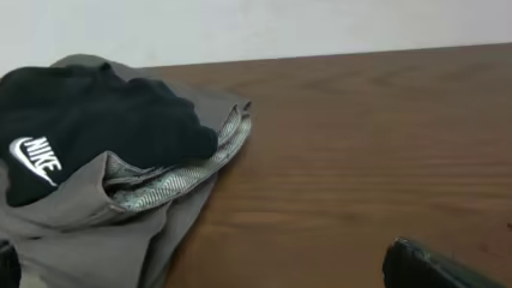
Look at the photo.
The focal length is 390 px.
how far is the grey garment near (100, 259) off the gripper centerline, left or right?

From here, 5.9 centimeters left.

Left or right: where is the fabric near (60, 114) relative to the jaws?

I'm going with left.

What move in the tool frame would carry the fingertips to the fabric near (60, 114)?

You'd move 10.9 centimeters left, 5.4 centimeters down and 19.8 centimeters forward.

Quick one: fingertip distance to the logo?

I estimate 19.7 centimeters.

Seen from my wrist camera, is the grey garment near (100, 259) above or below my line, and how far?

9.7 centimeters down.

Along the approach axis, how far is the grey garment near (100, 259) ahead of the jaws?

The grey garment near (100, 259) is 9.4 centimeters ahead.

